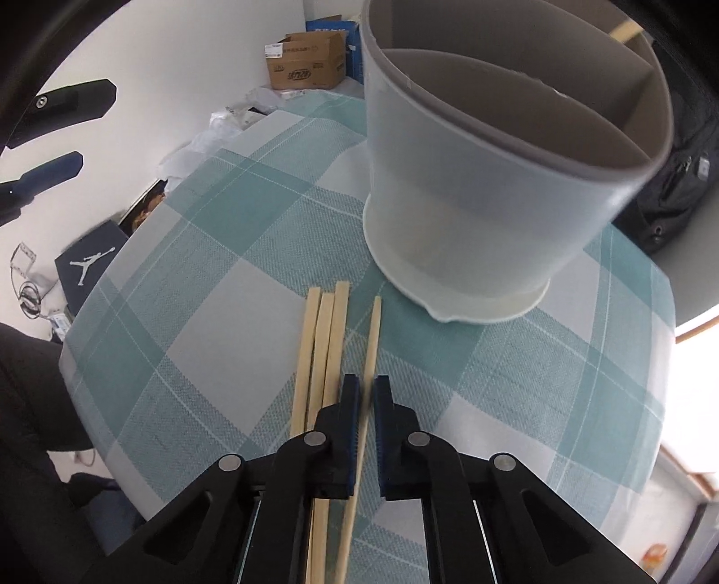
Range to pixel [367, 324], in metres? It's roughly 0.137 m from the lens.
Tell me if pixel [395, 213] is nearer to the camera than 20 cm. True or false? true
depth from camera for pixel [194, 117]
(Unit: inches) About 25.1 in from the camera.
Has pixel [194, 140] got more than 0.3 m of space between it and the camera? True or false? true
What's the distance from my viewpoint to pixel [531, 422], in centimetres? About 11.7 cm from the camera.
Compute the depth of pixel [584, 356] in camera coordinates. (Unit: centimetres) 13.0 cm, roughly.
